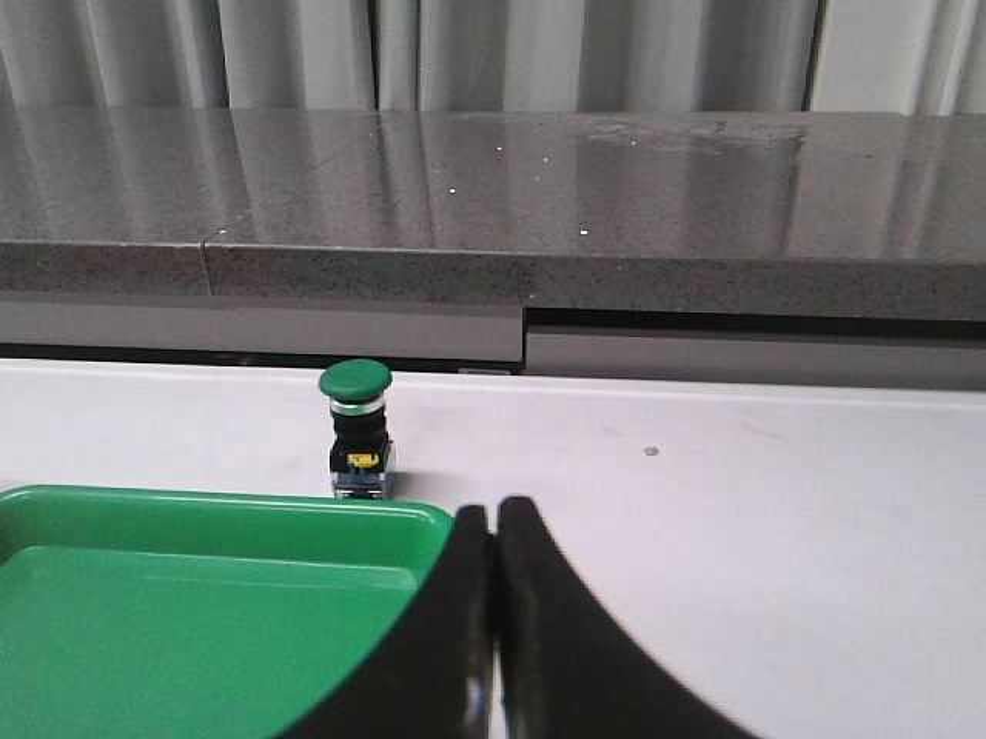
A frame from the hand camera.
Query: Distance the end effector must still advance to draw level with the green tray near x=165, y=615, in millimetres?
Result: 187
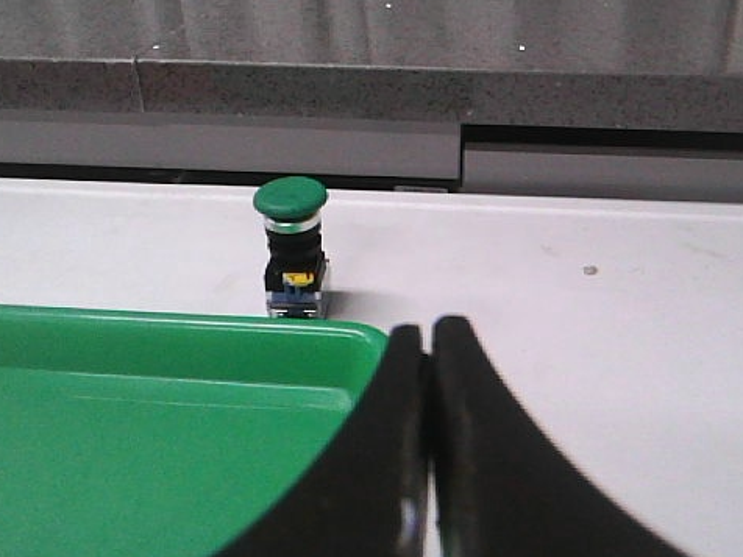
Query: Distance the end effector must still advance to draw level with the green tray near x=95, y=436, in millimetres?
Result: 186
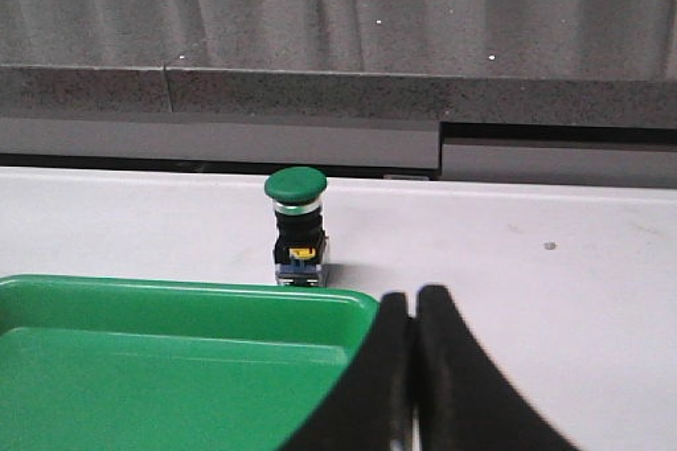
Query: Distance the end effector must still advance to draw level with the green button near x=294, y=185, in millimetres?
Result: 266
